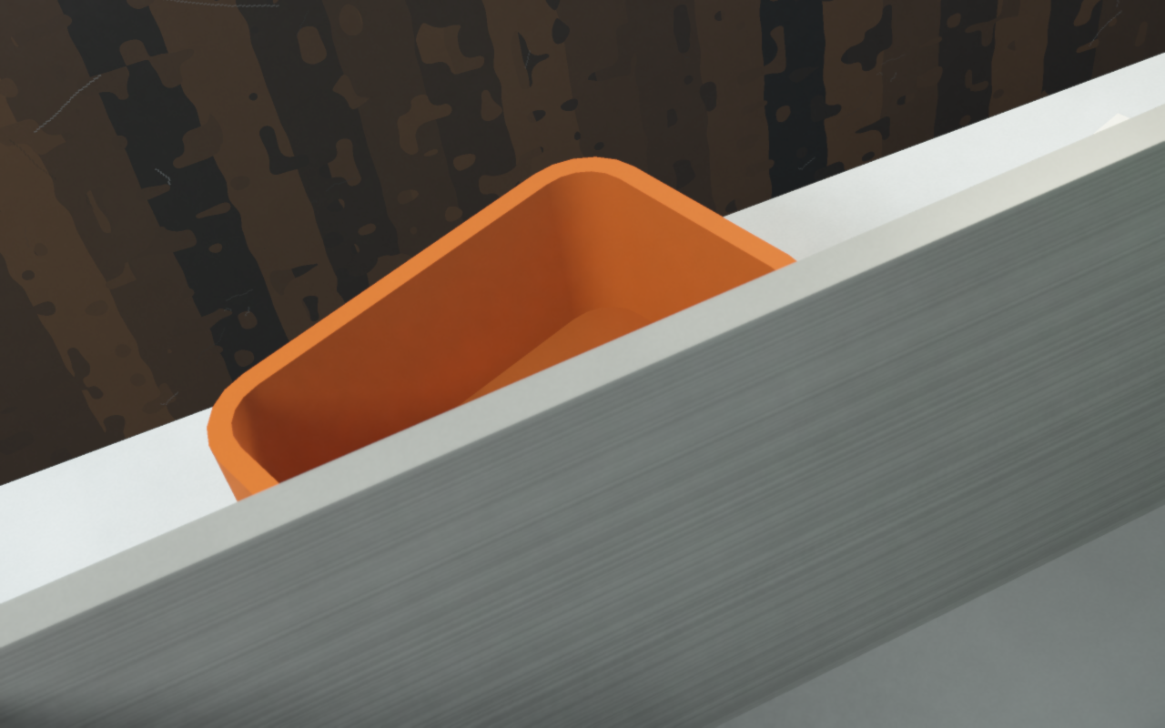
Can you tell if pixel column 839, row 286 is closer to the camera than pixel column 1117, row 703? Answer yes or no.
yes
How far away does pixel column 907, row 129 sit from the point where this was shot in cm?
73.7 cm
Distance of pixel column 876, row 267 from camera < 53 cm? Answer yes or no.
yes
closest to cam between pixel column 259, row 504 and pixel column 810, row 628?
pixel column 259, row 504
